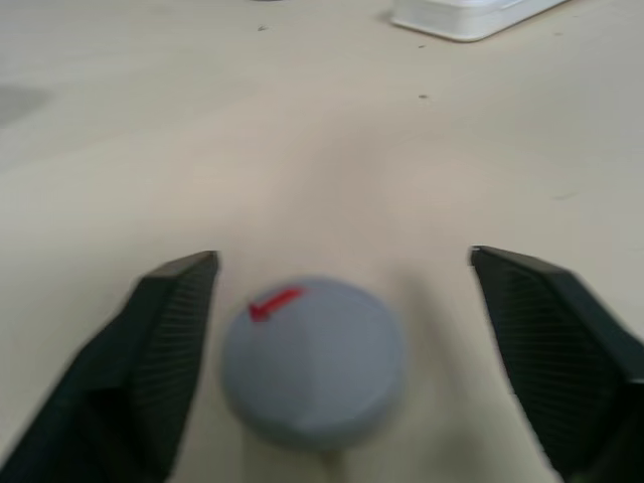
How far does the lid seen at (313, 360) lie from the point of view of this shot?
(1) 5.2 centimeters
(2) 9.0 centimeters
2
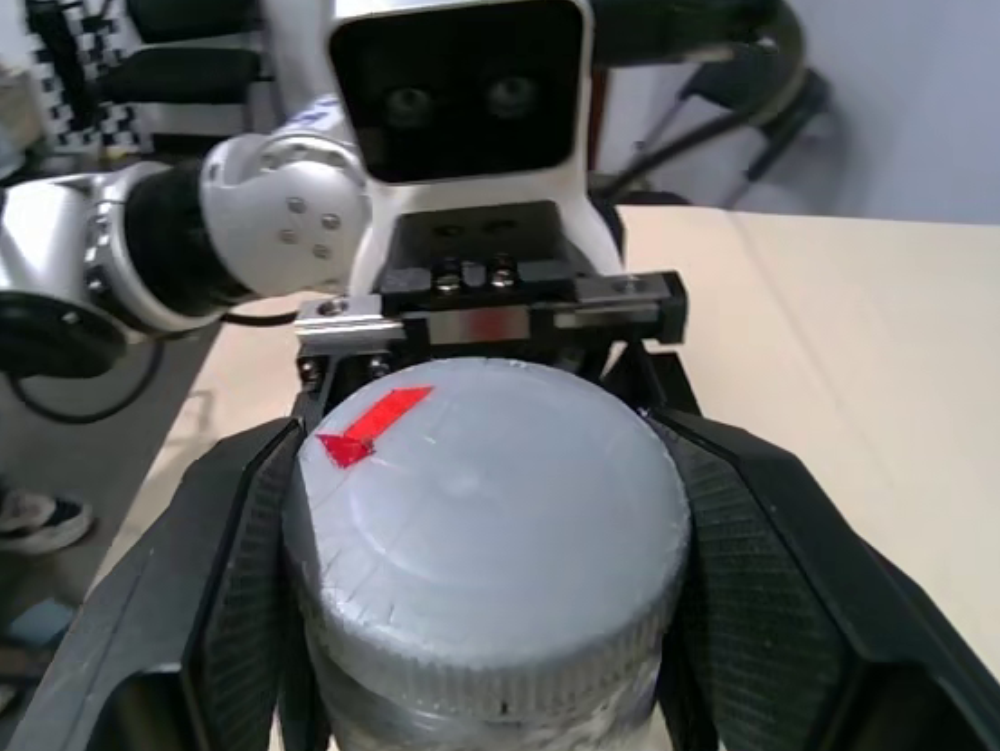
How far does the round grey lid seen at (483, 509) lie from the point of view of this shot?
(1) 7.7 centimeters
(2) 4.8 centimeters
1
